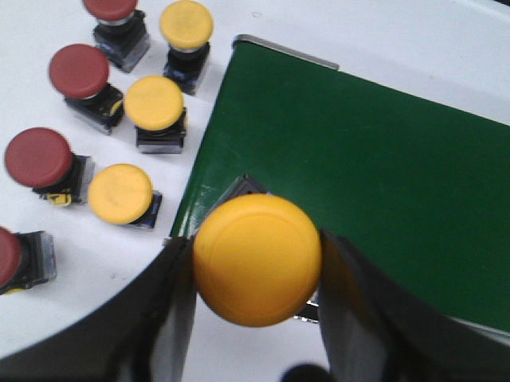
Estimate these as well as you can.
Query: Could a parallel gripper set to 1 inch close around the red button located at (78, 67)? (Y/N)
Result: N.
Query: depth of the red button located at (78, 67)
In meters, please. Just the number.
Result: 0.26
